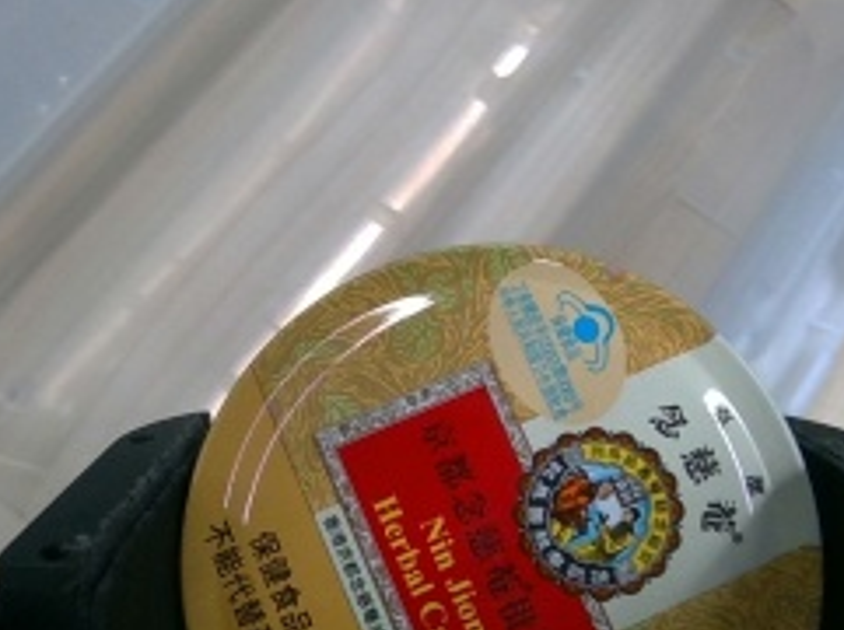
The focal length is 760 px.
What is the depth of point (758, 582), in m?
0.08
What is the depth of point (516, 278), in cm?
8.3
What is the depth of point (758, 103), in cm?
27.2
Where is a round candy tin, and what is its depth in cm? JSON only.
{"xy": [506, 561], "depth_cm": 7.8}
